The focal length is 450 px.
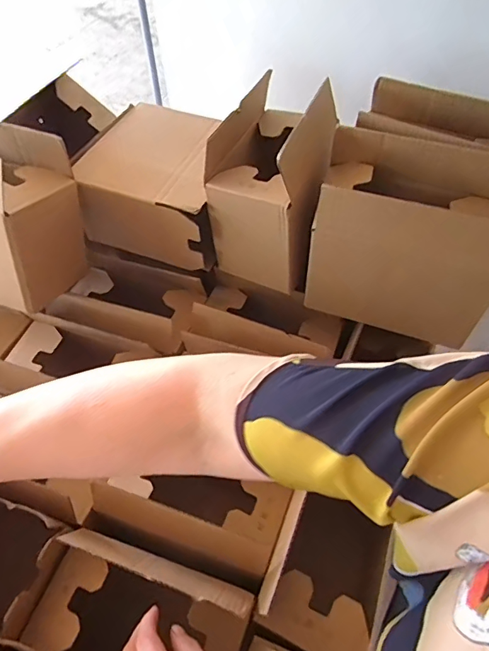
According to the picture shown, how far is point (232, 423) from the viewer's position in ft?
0.90

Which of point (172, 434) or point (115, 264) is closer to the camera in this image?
point (172, 434)

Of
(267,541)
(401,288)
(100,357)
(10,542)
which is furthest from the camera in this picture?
(10,542)

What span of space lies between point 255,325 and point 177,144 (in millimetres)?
318

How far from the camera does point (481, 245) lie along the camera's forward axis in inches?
19.04

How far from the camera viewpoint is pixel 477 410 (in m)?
0.19

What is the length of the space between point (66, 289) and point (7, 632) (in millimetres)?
445

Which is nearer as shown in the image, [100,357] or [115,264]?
[100,357]

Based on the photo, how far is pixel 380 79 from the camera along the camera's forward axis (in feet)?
2.22

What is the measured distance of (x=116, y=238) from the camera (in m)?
0.75

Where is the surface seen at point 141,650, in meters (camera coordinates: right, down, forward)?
(-0.092, 0.290, 0.403)

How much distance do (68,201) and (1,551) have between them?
0.60 metres

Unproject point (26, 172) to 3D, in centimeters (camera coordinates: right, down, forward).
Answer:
(-30.0, -21.1, 62.1)

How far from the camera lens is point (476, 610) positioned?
8.08 inches

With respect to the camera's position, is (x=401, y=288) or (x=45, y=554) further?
(x=401, y=288)

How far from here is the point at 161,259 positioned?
2.440ft

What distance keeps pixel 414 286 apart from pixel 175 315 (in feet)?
1.25

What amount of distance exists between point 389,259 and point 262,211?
17.4 cm

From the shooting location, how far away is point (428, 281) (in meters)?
0.55

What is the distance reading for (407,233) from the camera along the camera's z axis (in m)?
0.50

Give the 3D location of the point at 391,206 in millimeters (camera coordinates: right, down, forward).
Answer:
(159, -129, 488)

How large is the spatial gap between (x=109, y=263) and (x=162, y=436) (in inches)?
22.44

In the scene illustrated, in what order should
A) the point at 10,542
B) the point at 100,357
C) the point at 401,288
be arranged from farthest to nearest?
the point at 10,542 > the point at 100,357 > the point at 401,288
